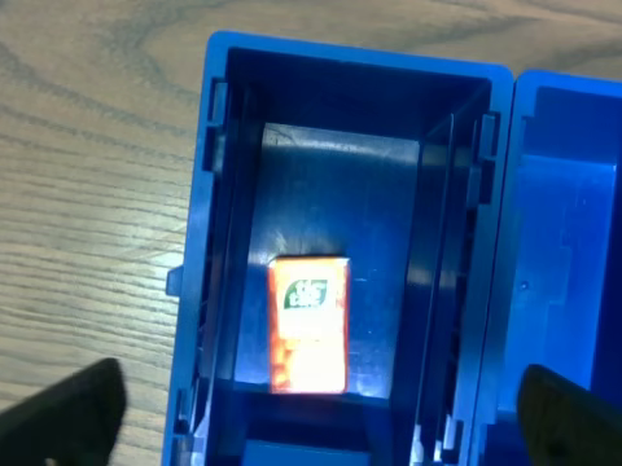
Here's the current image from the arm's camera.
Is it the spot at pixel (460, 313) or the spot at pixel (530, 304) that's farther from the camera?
the spot at pixel (530, 304)

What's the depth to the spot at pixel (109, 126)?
~0.218 meters

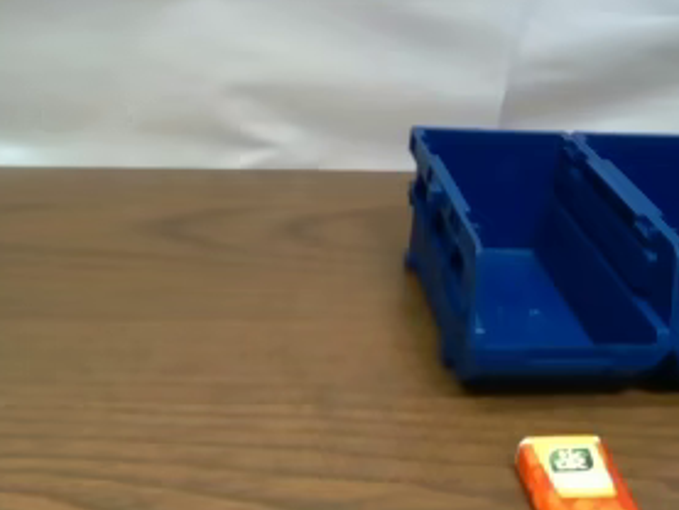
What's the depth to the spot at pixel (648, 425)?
~0.386 meters

